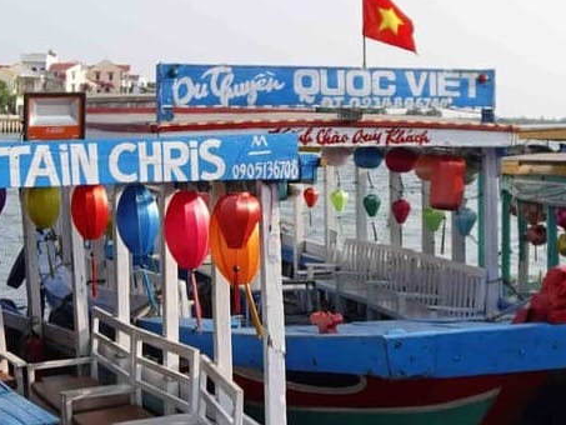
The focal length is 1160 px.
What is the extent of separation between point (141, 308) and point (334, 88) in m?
2.58

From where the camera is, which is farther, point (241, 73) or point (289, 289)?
point (289, 289)

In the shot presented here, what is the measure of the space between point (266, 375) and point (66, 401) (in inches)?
68.2

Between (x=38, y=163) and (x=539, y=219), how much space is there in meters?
9.56

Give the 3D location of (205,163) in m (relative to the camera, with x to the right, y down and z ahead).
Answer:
(-0.38, -0.24, 5.68)

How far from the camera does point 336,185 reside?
15.6 meters

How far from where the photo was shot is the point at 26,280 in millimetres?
9926

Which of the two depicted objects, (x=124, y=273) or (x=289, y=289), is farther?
(x=289, y=289)

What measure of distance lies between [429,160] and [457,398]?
3040 millimetres

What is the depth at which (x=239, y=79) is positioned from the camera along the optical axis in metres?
9.88

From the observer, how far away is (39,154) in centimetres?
525

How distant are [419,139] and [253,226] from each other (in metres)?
4.65

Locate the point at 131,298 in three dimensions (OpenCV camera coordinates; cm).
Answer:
(-141, 80, 1081)

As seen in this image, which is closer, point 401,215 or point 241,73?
point 241,73

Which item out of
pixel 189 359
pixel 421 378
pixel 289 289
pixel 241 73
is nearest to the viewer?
pixel 189 359

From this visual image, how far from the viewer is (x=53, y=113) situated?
725 centimetres

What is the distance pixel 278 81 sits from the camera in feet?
32.9

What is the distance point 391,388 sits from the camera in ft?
28.8

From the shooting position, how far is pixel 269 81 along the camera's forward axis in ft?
32.8

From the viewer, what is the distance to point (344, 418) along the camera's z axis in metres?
9.03

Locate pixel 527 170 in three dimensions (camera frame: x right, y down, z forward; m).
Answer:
(2.31, -0.40, 11.13)

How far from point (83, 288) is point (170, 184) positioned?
1.24 m

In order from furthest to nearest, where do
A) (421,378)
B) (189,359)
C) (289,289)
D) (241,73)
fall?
(289,289) > (241,73) > (421,378) > (189,359)
